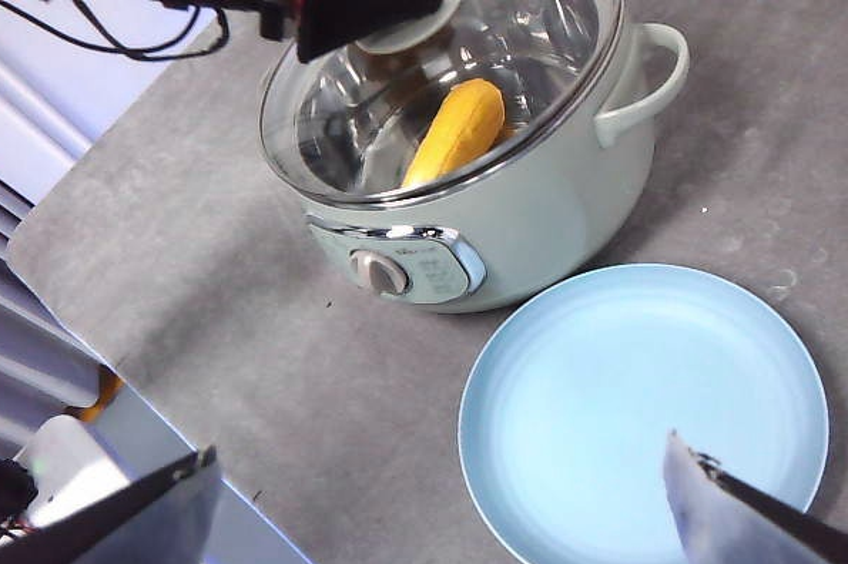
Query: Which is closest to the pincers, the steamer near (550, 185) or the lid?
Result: steamer
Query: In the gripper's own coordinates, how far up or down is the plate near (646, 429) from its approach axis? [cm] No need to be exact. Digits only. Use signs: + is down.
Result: 11
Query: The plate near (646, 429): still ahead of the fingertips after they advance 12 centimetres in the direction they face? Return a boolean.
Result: true
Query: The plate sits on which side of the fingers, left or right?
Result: right
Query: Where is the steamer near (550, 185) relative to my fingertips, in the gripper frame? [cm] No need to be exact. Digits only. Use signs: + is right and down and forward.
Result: 6, -2, 25
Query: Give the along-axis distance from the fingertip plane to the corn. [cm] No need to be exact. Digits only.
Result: 35
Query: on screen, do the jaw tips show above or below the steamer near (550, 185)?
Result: below
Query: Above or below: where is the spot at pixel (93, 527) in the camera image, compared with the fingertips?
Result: below
